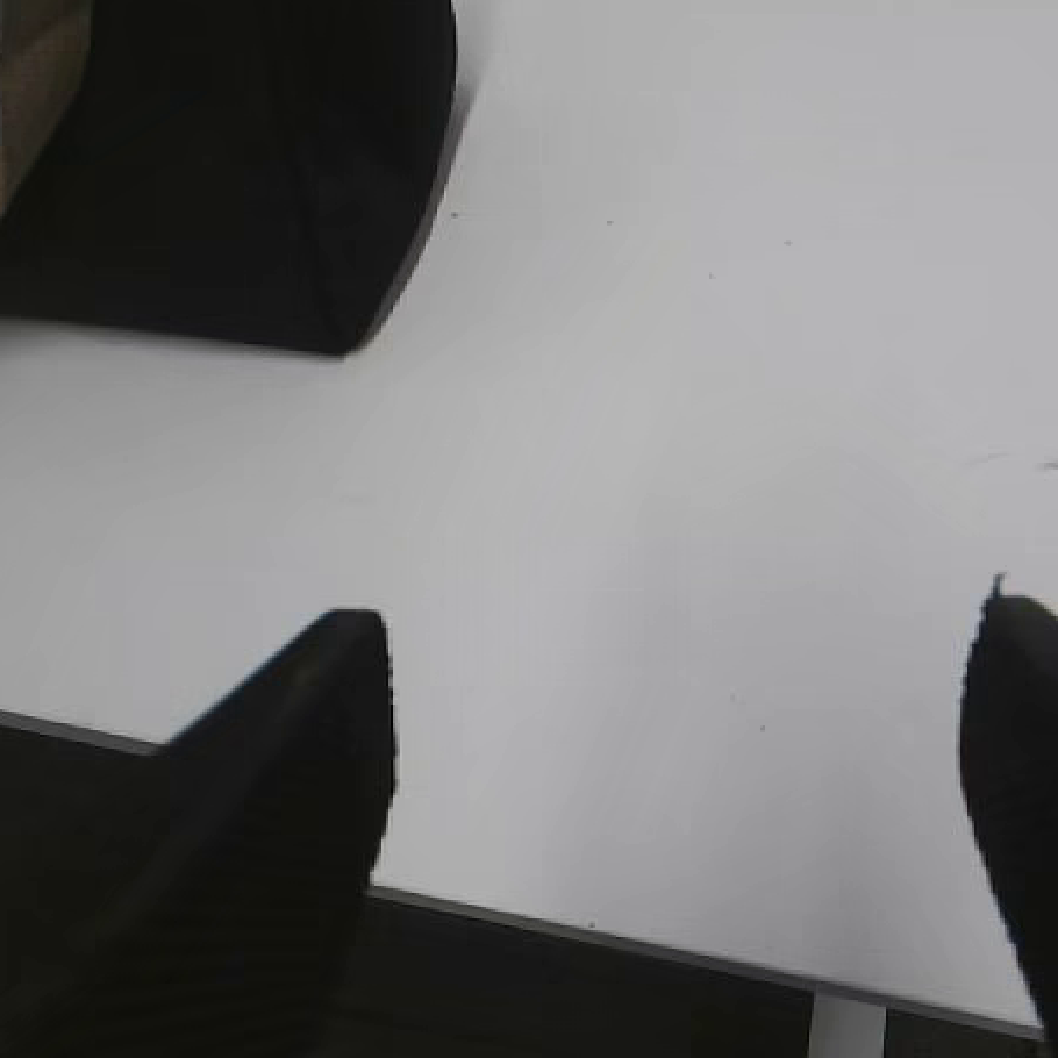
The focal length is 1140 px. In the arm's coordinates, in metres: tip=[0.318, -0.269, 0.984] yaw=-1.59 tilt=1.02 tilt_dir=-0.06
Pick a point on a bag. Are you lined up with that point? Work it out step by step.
Bag: at (203, 126)
Going straight down, the gripper lands at: (615, 1005)
Offset right in the picture ≈ -0.133 m
Offset up in the picture ≈ 0.235 m
Picture right, in the arm's axes = (cos(yaw), sin(yaw)) = (cos(-1.59), sin(-1.59)) = (-0.019, -1.000)
Picture up, in the arm's axes = (-sin(yaw), cos(yaw)) = (1.000, -0.019)
Move = offset right · picture right + offset up · picture up = -0.133 · (-0.019, -1.000) + 0.235 · (1.000, -0.019) = (0.238, 0.129) m
New position = tip + move = (0.318, -0.269) + (0.238, 0.129) = (0.556, -0.140) m
Length of the move = √(0.238² + 0.129²) = 0.271 m
Lined up (within 0.02 m)? 0.271 ≥ 0.02, so no
